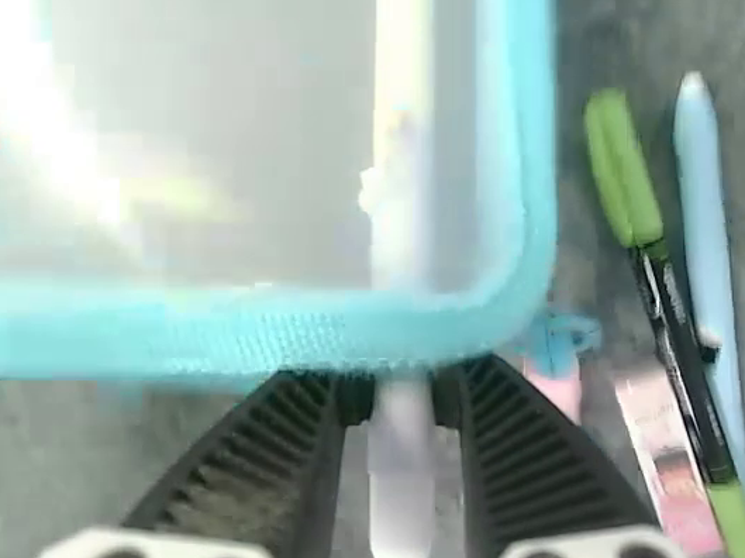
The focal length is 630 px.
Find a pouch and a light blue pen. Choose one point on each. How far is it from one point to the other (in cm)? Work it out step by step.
Pouch: at (197, 119), depth ≈ 17.7 cm
Light blue pen: at (711, 288), depth ≈ 18.4 cm
Difference in the image plane ≈ 15.3 cm
Depth difference = 18.4 - 17.7 = 0.7 cm
Distance = √(difference in the image plane² + depth difference²) = √(15.3² + 0.7²) = 15.3 cm
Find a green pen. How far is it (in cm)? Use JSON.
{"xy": [656, 317], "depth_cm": 18.4}
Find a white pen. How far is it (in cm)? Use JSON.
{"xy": [402, 484], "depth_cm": 13.0}
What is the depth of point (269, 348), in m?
0.111
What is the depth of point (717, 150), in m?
0.182
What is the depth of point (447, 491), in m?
0.203
